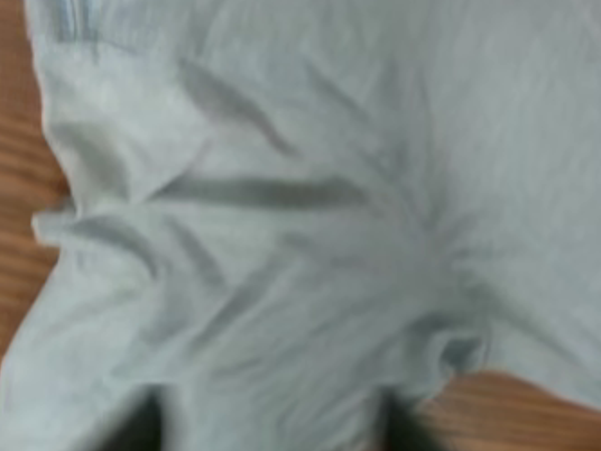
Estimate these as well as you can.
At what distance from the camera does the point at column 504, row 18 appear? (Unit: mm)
193 millimeters
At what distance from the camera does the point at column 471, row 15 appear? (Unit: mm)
188 millimeters
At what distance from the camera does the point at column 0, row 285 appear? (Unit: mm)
182 millimeters
